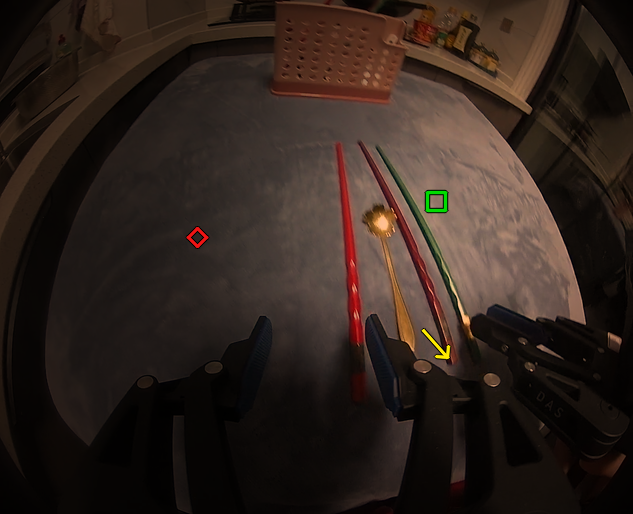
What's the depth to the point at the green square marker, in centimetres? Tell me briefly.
About 22.7cm from the camera.
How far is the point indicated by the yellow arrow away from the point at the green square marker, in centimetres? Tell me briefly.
It's about 15.4cm.
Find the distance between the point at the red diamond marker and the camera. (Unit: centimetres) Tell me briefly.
17.4cm.
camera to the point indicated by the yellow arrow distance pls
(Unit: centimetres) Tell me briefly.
Looks like 15.2cm.
